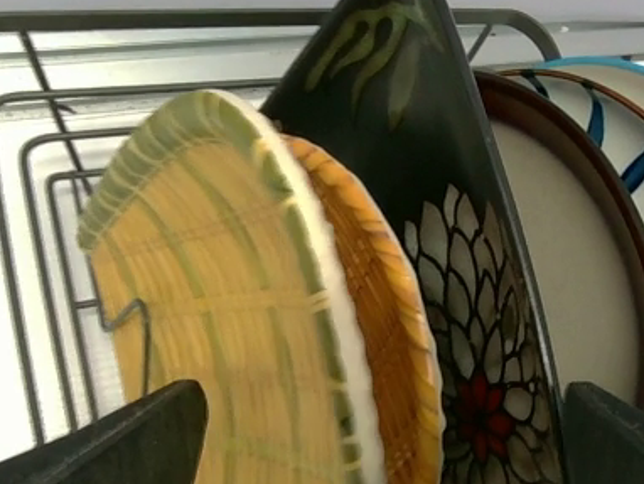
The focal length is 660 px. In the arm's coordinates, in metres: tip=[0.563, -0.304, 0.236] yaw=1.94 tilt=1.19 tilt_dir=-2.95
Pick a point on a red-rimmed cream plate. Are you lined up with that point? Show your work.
Red-rimmed cream plate: pixel (584, 292)
Going straight down, the gripper lands at: (240, 450)
Error right in the image ≈ 0.076 m
Error up in the image ≈ 0.040 m
Image right, in the arm's axes = (cos(yaw), sin(yaw)) = (cos(1.94), sin(1.94)) = (-0.361, 0.933)
Image up, in the arm's axes = (-sin(yaw), cos(yaw)) = (-0.933, -0.361)
Move = error right × image right + error up × image up = 0.076 × (-0.361, 0.933) + 0.040 × (-0.933, -0.361) = (-0.065, 0.056) m
New position = tip + move = (0.563, -0.304) + (-0.065, 0.056) = (0.498, -0.248) m
Length of the move = √((-0.065)² + 0.056²) = 0.086 m
Lined up (within 0.02 m)? 0.086 ≥ 0.02, so no
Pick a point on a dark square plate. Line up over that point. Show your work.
Dark square plate: pixel (440, 191)
Going straight down, the gripper lands at: (240, 450)
Error right in the image ≈ 0.027 m
Error up in the image ≈ 0.067 m
Image right, in the arm's axes = (cos(yaw), sin(yaw)) = (cos(1.94), sin(1.94)) = (-0.361, 0.933)
Image up, in the arm's axes = (-sin(yaw), cos(yaw)) = (-0.933, -0.361)
Move = error right × image right + error up × image up = 0.027 × (-0.361, 0.933) + 0.067 × (-0.933, -0.361) = (-0.072, 0.001) m
New position = tip + move = (0.563, -0.304) + (-0.072, 0.001) = (0.491, -0.303) m
Length of the move = √((-0.072)² + 0.001²) = 0.072 m
Lined up before moving (within 0.02 m)? 0.072 ≥ 0.02, so no
